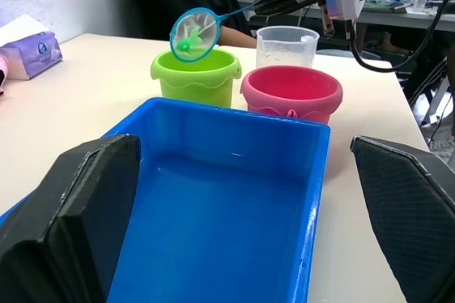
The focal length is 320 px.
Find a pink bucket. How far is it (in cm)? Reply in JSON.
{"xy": [279, 84], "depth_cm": 39.0}
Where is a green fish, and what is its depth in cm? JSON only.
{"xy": [189, 42], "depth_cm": 39.1}
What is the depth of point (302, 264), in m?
0.18
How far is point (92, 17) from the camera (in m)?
0.85
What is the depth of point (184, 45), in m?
0.39
